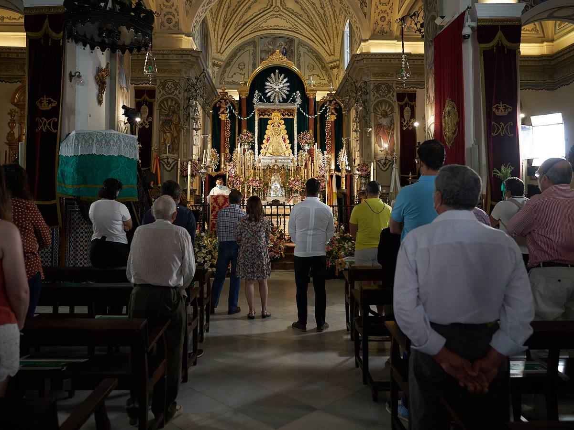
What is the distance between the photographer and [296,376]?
426cm

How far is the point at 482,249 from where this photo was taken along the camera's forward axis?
2.06m

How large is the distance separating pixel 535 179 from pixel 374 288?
11.8 m

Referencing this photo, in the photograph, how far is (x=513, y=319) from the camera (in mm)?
2074

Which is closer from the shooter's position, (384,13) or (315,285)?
(315,285)

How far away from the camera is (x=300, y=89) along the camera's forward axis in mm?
22749

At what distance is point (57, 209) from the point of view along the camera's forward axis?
22.4ft

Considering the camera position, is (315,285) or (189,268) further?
(315,285)

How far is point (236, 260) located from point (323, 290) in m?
1.53

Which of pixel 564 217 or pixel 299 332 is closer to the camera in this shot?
pixel 564 217

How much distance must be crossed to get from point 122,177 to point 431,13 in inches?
260

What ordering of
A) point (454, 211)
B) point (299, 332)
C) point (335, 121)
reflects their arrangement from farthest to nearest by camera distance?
point (335, 121) > point (299, 332) > point (454, 211)

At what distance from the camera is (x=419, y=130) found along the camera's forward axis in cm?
1527

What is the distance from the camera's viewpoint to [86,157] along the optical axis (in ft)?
20.4

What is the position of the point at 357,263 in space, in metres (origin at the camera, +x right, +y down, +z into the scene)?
(0.90, 0.62, 6.10)

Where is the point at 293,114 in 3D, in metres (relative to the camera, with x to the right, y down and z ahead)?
(0.30, -4.68, 22.22)

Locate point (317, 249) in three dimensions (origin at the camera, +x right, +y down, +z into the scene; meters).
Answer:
(0.38, 0.43, 5.89)

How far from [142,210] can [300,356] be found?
4.02 m

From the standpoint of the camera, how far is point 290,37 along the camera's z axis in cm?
2348

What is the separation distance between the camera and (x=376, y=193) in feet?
18.7

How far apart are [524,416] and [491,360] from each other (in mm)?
1737

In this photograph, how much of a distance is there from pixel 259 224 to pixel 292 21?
1888cm

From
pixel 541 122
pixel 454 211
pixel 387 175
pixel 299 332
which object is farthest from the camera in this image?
pixel 387 175
